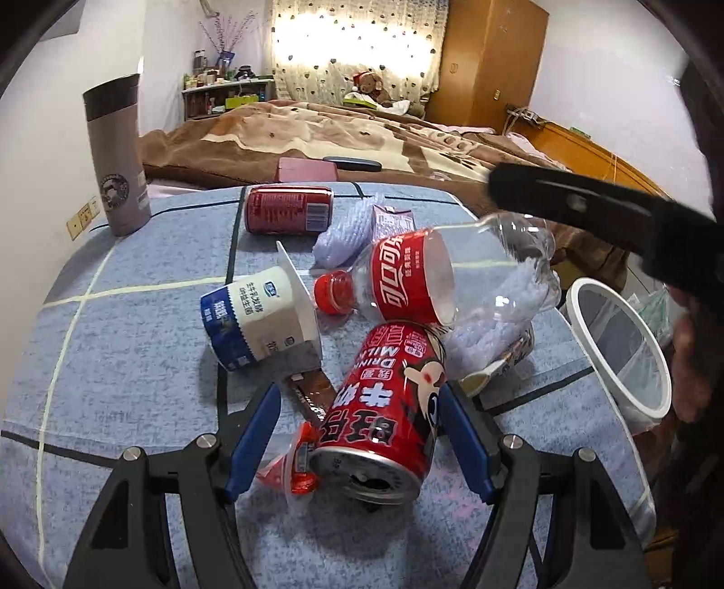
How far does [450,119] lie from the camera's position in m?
1.72

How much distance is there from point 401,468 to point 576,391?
0.654 feet

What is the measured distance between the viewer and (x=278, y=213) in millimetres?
235

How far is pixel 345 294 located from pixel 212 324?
9.0 centimetres

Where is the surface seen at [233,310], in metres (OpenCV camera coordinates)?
(-0.067, -0.001, 0.138)

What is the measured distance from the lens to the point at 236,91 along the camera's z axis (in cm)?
149.0

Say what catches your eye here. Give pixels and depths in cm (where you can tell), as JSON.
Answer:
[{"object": "grey thermos", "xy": [117, 153]}, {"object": "white-rimmed trash bin", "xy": [619, 349]}, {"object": "clear cola bottle", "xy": [453, 277]}, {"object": "blue checked tablecloth", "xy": [135, 353], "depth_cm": 15.1}]

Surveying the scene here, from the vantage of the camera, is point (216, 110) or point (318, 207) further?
point (216, 110)

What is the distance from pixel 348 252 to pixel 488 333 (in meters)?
0.14

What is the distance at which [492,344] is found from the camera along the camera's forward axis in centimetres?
13.9

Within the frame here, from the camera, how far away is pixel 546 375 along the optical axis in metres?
0.19

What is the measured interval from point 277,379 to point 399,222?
5.83 inches

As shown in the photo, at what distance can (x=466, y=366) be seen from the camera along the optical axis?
14.2 centimetres

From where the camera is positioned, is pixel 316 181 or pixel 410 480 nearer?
pixel 410 480

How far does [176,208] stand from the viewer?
0.942 feet

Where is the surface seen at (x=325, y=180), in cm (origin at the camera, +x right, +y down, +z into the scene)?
(-5.2, -20.6, 39.9)

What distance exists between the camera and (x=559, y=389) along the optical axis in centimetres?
18.1

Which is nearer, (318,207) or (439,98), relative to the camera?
(318,207)
